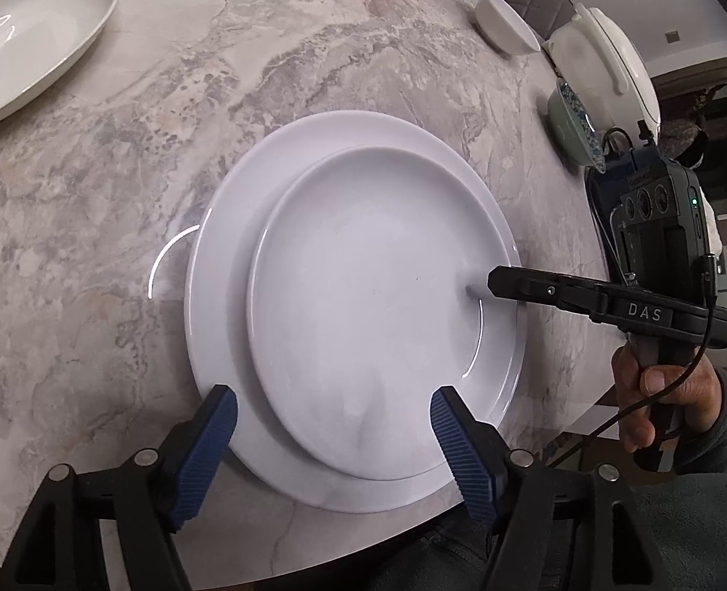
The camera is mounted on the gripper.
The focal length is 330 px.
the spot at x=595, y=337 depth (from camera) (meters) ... 0.378
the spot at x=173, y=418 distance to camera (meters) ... 0.121
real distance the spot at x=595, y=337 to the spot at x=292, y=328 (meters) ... 0.431
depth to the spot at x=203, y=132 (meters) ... 0.138
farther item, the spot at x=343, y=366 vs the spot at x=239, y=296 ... spot at x=343, y=366
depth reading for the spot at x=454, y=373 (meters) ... 0.197
